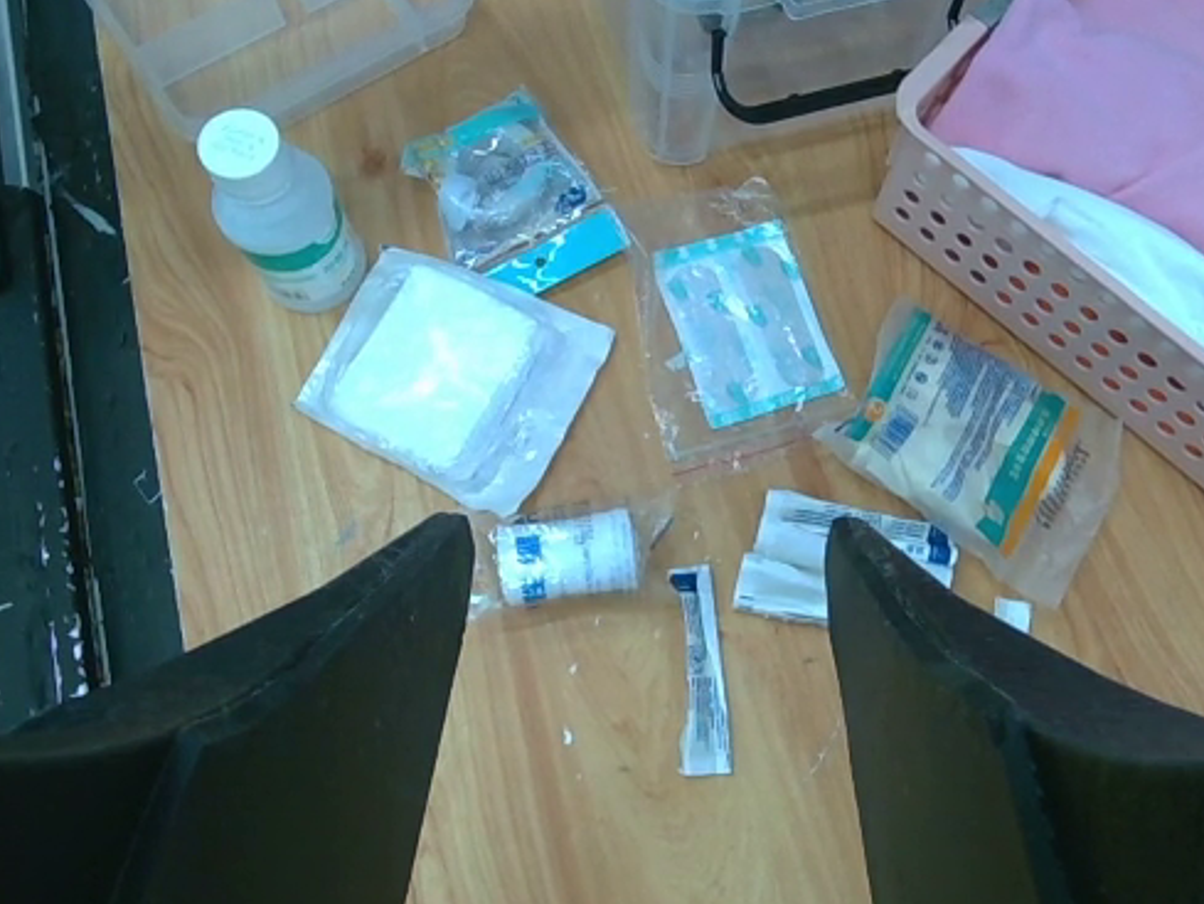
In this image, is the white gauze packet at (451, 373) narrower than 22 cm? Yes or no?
Yes
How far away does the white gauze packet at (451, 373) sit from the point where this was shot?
40.6 cm
